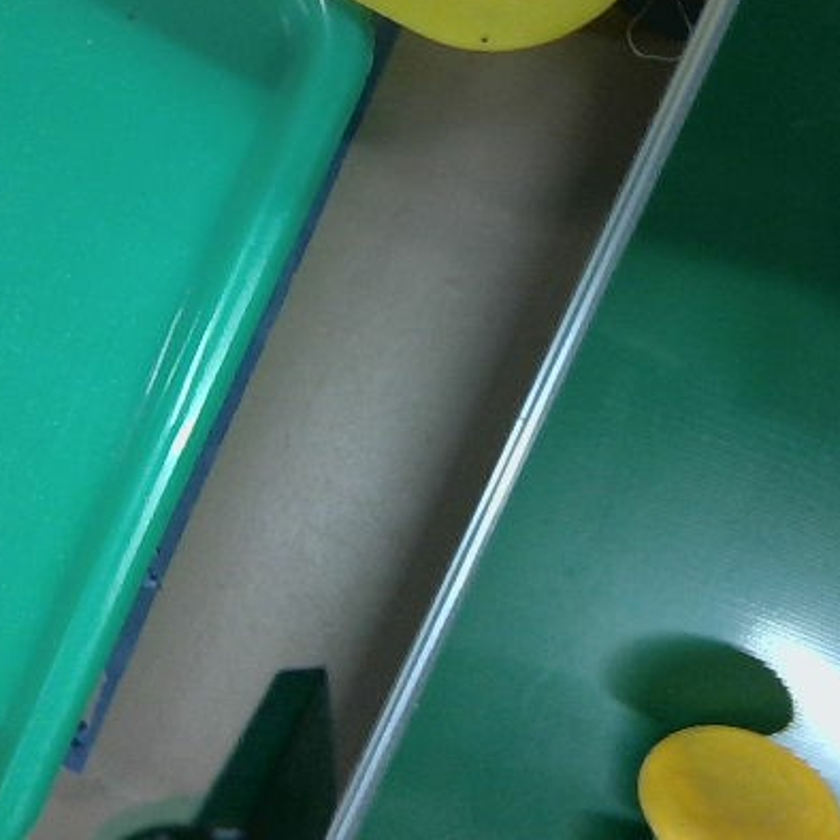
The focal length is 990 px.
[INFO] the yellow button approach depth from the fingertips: 0.030 m
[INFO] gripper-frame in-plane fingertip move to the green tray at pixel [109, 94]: left by 0.115 m / up by 0.104 m
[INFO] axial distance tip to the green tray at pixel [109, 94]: 0.081 m
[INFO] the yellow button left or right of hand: right
